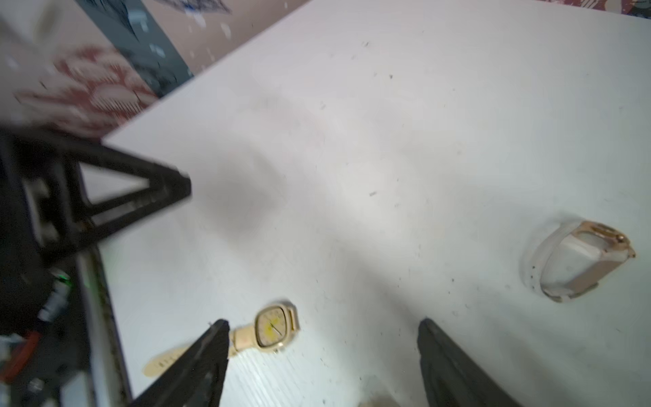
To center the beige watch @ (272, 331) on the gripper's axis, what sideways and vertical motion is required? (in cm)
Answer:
left by 4.6 centimetres and down by 9.6 centimetres
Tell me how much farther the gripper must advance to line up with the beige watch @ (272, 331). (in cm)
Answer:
6.8 centimetres
